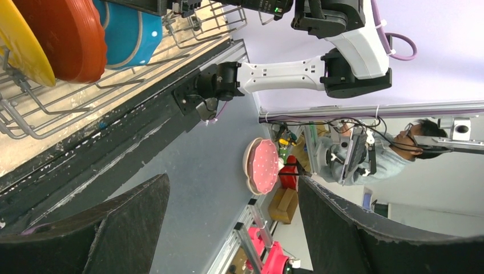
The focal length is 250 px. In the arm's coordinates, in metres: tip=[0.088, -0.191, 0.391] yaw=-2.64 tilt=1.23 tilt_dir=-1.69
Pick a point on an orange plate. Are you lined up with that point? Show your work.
Orange plate: pixel (63, 20)
Going straight down, the gripper lands at: (10, 159)
Error right in the image ~ -0.010 m, after correcting for the viewing angle (in raw pixels, the point is right of the landing spot)
Error up in the image ~ 0.150 m
Image right, in the arm's axes = (cos(yaw), sin(yaw)) = (cos(-2.64), sin(-2.64)) = (-0.877, -0.481)
Image up, in the arm's axes = (-sin(yaw), cos(yaw)) = (0.481, -0.877)
Move = error right * image right + error up * image up = -0.010 * (-0.877, -0.481) + 0.150 * (0.481, -0.877) = (0.081, -0.127) m
New position = tip + move = (0.088, -0.191) + (0.081, -0.127) = (0.169, -0.318) m
Length of the move = sqrt(0.081**2 + (-0.127)**2) = 0.151 m
Lined up (within 0.02 m)? 0.151 >= 0.02, so no
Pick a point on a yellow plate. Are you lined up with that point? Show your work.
Yellow plate: pixel (27, 59)
Going straight down, the gripper lands at: (10, 159)
Error right in the image ~ -0.028 m, after correcting for the viewing angle (in raw pixels, the point is right of the landing spot)
Error up in the image ~ 0.109 m
Image right, in the arm's axes = (cos(yaw), sin(yaw)) = (cos(-2.64), sin(-2.64)) = (-0.877, -0.481)
Image up, in the arm's axes = (-sin(yaw), cos(yaw)) = (0.481, -0.877)
Move = error right * image right + error up * image up = -0.028 * (-0.877, -0.481) + 0.109 * (0.481, -0.877) = (0.077, -0.082) m
New position = tip + move = (0.088, -0.191) + (0.077, -0.082) = (0.165, -0.273) m
Length of the move = sqrt(0.077**2 + (-0.082)**2) = 0.112 m
Lined up (within 0.02 m)? 0.112 >= 0.02, so no
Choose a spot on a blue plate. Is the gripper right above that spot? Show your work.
Blue plate: pixel (133, 29)
Going straight down, the gripper lands at: (10, 159)
Error right in the image ~ 0.053 m
Error up in the image ~ 0.159 m
Image right, in the arm's axes = (cos(yaw), sin(yaw)) = (cos(-2.64), sin(-2.64)) = (-0.877, -0.481)
Image up, in the arm's axes = (-sin(yaw), cos(yaw)) = (0.481, -0.877)
Move = error right * image right + error up * image up = 0.053 * (-0.877, -0.481) + 0.159 * (0.481, -0.877) = (0.030, -0.165) m
New position = tip + move = (0.088, -0.191) + (0.030, -0.165) = (0.118, -0.356) m
Length of the move = sqrt(0.030**2 + (-0.165)**2) = 0.168 m
Lined up (within 0.02 m)? 0.168 >= 0.02, so no
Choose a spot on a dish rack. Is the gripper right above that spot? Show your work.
Dish rack: pixel (44, 111)
Going straight down, the gripper lands at: (10, 159)
Error right in the image ~ 0.032 m
Error up in the image ~ 0.071 m
Image right, in the arm's axes = (cos(yaw), sin(yaw)) = (cos(-2.64), sin(-2.64)) = (-0.877, -0.481)
Image up, in the arm's axes = (-sin(yaw), cos(yaw)) = (0.481, -0.877)
Move = error right * image right + error up * image up = 0.032 * (-0.877, -0.481) + 0.071 * (0.481, -0.877) = (0.006, -0.078) m
New position = tip + move = (0.088, -0.191) + (0.006, -0.078) = (0.094, -0.269) m
Length of the move = sqrt(0.006**2 + (-0.078)**2) = 0.078 m
Lined up (within 0.02 m)? 0.078 >= 0.02, so no
